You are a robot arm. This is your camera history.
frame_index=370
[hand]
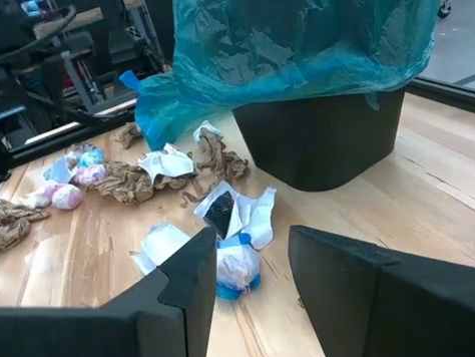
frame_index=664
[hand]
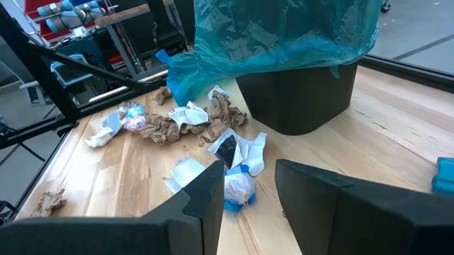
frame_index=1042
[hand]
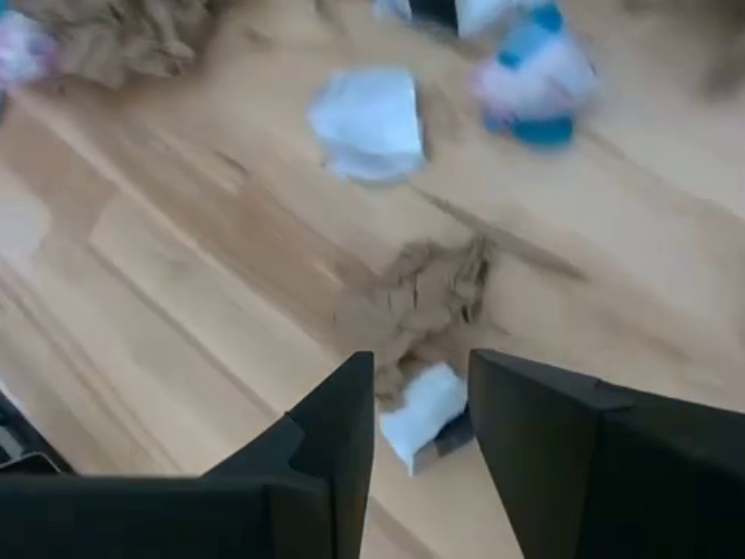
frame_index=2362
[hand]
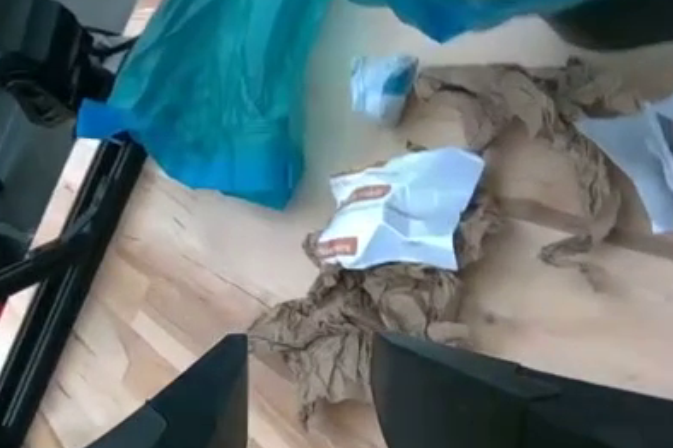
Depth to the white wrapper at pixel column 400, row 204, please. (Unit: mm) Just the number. 277
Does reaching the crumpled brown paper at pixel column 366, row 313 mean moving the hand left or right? right
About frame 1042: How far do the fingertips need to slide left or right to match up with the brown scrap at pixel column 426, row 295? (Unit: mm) right 14
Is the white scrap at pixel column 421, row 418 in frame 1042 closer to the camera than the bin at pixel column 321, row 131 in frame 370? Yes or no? yes
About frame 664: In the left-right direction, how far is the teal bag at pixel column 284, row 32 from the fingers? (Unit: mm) right 51
